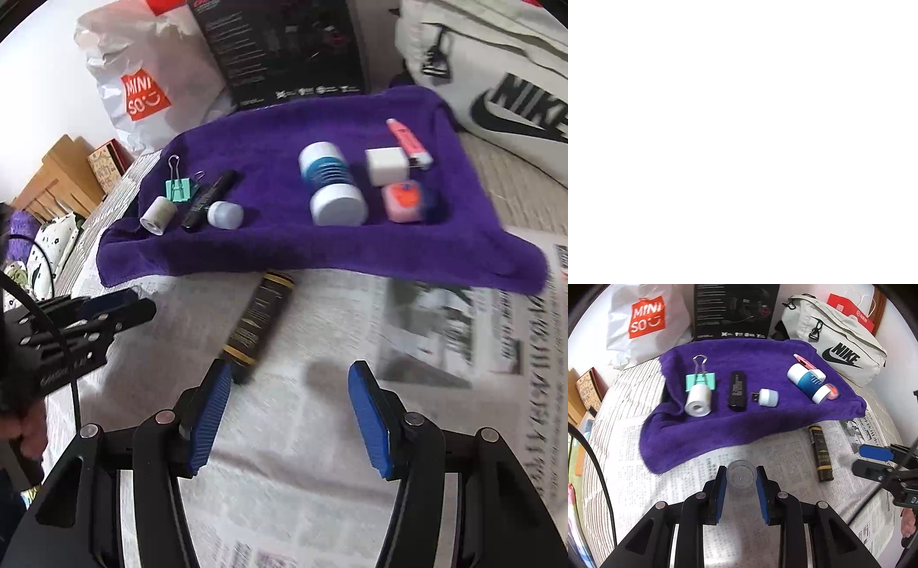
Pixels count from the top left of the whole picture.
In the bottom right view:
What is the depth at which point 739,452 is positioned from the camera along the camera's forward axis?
14.9 centimetres

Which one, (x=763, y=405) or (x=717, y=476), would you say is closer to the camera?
(x=717, y=476)

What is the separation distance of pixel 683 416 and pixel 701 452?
0.048 m

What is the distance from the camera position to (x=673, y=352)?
0.189 m

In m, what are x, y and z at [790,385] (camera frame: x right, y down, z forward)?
(0.085, -0.086, 0.210)

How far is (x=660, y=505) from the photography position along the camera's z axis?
6.4cm

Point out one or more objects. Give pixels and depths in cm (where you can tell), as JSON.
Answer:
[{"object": "purple towel", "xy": [721, 428], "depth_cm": 12.7}, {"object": "newspaper", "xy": [677, 470], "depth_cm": 13.1}, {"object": "clear round cap", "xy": [740, 477]}]

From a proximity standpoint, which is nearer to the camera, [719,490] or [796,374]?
[719,490]

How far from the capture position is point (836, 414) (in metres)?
0.171

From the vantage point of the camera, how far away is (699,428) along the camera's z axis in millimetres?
120

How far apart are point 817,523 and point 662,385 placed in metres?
0.267

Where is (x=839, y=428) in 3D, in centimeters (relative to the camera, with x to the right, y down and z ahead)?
(16.9, -1.3, 18.5)

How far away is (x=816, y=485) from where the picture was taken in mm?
134

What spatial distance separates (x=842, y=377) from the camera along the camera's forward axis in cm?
29.4

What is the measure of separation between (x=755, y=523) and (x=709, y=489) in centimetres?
6.3

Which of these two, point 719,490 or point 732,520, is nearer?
point 719,490

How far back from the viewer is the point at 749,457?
0.482 ft

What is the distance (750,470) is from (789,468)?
0.052 m
